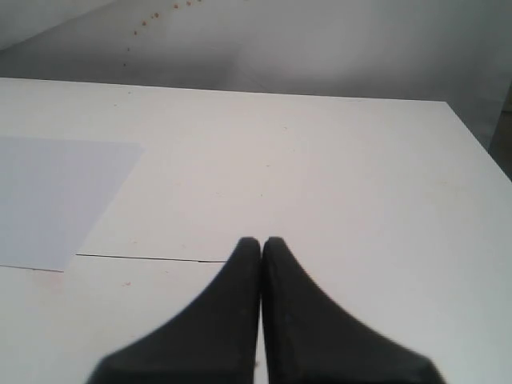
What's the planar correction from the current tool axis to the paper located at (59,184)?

Left 21 cm, then down 9 cm

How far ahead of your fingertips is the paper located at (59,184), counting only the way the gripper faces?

Approx. 31 cm

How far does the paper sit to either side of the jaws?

Left 21 cm

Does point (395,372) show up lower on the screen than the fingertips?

Yes

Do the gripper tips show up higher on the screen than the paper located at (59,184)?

No

